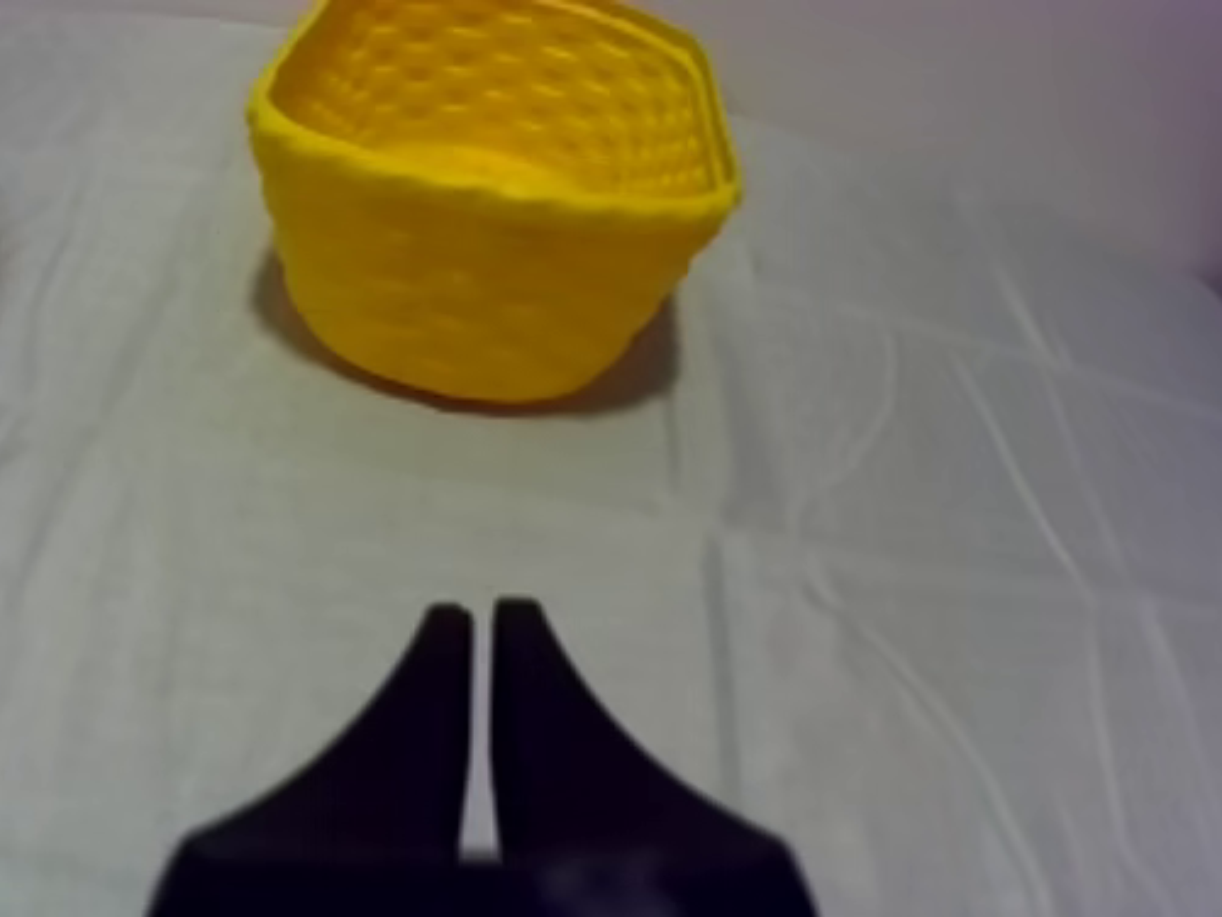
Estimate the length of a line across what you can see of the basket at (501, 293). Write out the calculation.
Physical size ~ 16.9 cm
Edges: (264, 202), (740, 202)
Size in pixels = 740 - 264 = 476 px
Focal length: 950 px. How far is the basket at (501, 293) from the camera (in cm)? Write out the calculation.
Distance from the camera = focal length * physical size / size in pixels = 950 * 16.9 / 476 = 33.7 cm
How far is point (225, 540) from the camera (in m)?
0.310
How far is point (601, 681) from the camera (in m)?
0.304
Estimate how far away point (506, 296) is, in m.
0.326
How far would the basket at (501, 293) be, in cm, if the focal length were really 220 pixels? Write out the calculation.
Distance from the camera = focal length * physical size / size in pixels = 220 * 16.9 / 476 = 7.8 cm
